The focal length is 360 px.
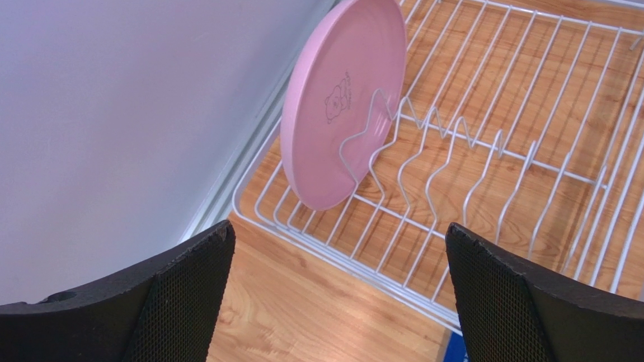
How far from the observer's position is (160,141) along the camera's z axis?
16.37 inches

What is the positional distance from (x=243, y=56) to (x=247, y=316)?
31.6 cm

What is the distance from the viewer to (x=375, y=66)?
349 millimetres

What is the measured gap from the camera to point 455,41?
461 millimetres

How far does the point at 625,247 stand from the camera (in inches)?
12.86

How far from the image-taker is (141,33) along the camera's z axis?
1.152ft

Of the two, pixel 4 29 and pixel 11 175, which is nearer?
pixel 4 29

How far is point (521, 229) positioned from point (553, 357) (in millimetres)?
328

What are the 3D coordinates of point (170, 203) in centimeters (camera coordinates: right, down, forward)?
(-18.9, 2.8, 46.4)

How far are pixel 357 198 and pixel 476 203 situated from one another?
0.128 m

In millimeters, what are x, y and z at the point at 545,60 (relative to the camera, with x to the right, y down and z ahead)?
(268, -145, 420)

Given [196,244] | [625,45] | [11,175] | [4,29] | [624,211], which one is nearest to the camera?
[196,244]

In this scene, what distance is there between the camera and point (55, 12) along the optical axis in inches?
11.46

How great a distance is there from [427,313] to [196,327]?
28.8 centimetres

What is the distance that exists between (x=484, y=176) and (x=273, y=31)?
333 millimetres

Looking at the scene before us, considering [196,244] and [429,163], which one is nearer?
[196,244]

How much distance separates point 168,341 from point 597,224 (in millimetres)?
397

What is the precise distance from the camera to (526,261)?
0.318 feet

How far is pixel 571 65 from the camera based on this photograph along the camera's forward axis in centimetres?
40.8

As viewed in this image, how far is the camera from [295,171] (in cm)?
28.7

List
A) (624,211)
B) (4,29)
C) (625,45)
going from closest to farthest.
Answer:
(4,29)
(624,211)
(625,45)

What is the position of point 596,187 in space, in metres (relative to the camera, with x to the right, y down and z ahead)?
(0.279, 0.007, 0.351)

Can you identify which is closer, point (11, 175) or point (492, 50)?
point (11, 175)
